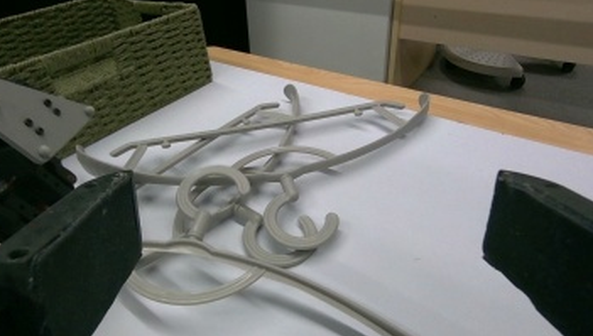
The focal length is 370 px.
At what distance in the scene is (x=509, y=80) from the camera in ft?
5.84

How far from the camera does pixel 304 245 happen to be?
11.80 inches

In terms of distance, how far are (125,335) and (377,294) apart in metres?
0.18

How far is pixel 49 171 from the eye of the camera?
0.805ft

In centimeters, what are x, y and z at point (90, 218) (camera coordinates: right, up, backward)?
(-4.0, -1.0, -7.0)

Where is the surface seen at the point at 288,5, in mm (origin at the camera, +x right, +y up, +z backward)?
(-41, 749, -1675)

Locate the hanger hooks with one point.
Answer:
[271,222]

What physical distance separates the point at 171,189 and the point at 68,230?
0.32m

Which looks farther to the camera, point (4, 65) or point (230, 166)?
point (4, 65)

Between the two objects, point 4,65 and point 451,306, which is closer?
point 451,306

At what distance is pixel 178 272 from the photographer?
0.962 ft

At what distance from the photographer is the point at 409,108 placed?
47.8 centimetres

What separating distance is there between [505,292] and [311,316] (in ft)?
0.45

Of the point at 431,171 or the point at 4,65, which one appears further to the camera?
the point at 4,65

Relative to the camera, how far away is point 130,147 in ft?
1.28

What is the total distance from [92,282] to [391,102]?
439 millimetres

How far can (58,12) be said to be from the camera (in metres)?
0.59

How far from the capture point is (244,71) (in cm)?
60.6
